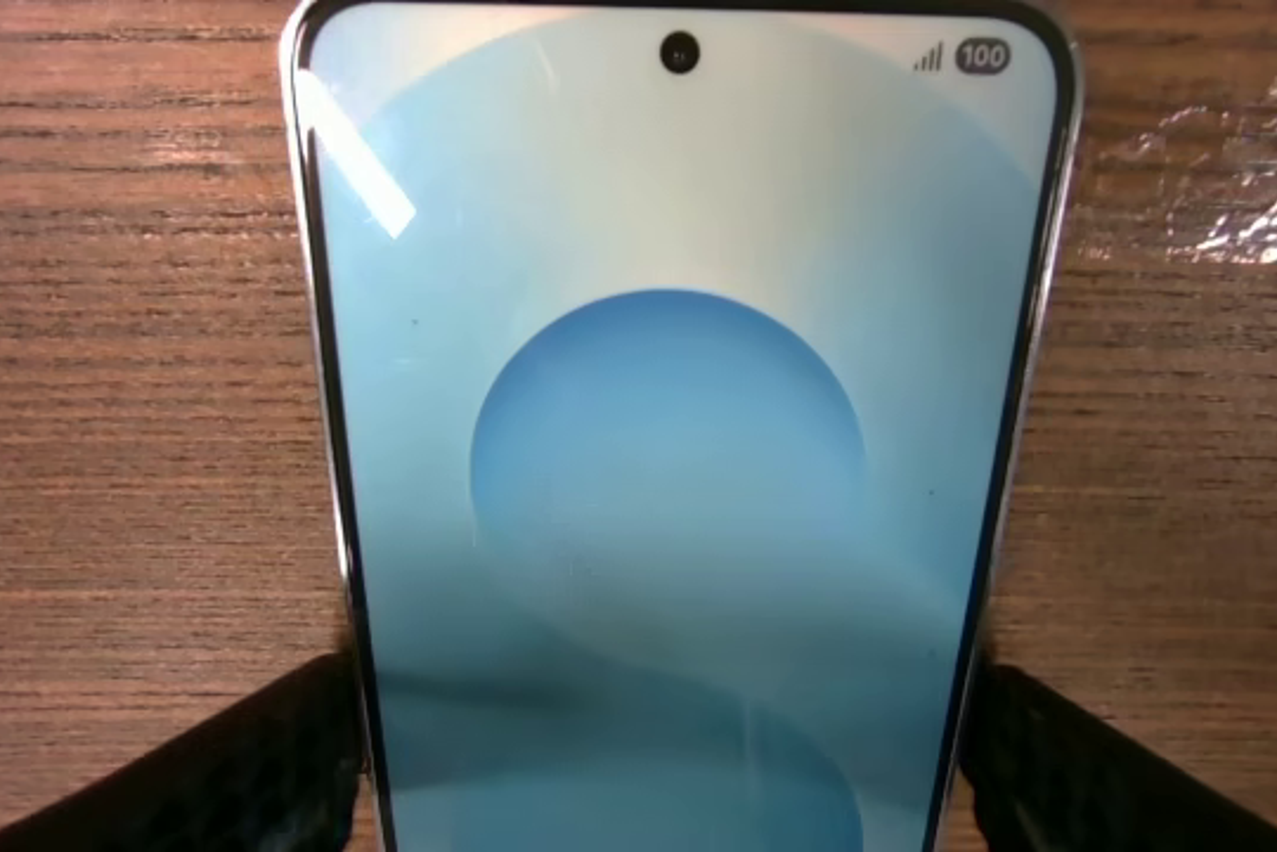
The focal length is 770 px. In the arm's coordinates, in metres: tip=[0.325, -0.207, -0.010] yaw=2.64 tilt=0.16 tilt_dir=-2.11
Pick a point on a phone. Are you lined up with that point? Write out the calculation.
Phone: at (682, 214)
Going straight down, the gripper lands at: (667, 700)
Error right in the image ~ 0.001 m
Error up in the image ~ 0.059 m
Image right, in the arm's axes = (cos(yaw), sin(yaw)) = (cos(2.64), sin(2.64)) = (-0.877, 0.481)
Image up, in the arm's axes = (-sin(yaw), cos(yaw)) = (-0.481, -0.877)
Move = error right * image right + error up * image up = 0.001 * (-0.877, 0.481) + 0.059 * (-0.481, -0.877) = (-0.029, -0.051) m
New position = tip + move = (0.325, -0.207) + (-0.029, -0.051) = (0.296, -0.258) m
Distance to move = sqrt((-0.029)**2 + (-0.051)**2) = 0.059 m
Lined up (within 0.02 m)? 0.059 >= 0.02, so no
